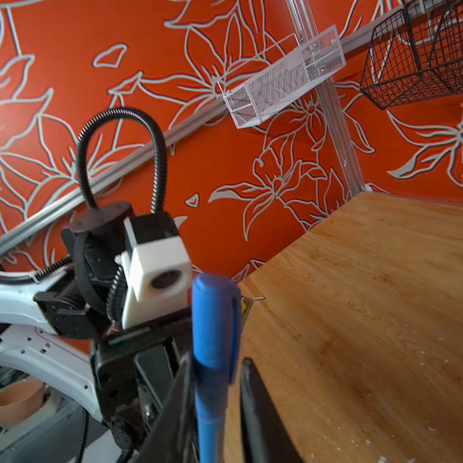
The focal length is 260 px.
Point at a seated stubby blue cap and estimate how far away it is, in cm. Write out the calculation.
Pixel: (212, 320)
Edges: (194, 367), (237, 367)
Apparent span = 237 − 194 = 43 px
Actual span ≈ 1.4 cm
Distance from the camera = focal length × actual span / apparent span = 260 × 1.4 / 43 = 8.5 cm
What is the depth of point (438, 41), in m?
0.470
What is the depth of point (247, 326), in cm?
59.8
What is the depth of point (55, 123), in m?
0.591
